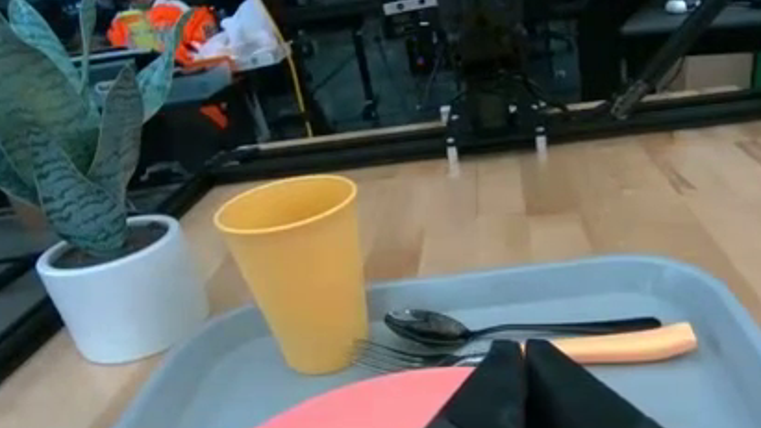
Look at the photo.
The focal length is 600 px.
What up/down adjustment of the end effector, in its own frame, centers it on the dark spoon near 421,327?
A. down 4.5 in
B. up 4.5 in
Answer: A.
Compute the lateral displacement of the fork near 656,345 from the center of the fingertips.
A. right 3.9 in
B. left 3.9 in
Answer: A.
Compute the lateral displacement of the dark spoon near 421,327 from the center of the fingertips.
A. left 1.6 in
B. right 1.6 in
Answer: A.
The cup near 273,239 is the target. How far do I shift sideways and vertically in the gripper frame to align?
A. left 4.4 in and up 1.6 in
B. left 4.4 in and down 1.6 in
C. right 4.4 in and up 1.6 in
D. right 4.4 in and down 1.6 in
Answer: B.
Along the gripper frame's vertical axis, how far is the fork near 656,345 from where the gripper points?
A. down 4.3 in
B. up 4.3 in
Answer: A.
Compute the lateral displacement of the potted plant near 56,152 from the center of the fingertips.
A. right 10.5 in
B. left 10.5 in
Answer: B.
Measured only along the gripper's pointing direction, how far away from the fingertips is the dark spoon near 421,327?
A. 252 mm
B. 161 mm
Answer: A.
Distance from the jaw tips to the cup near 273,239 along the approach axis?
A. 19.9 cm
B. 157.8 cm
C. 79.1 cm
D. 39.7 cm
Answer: A.
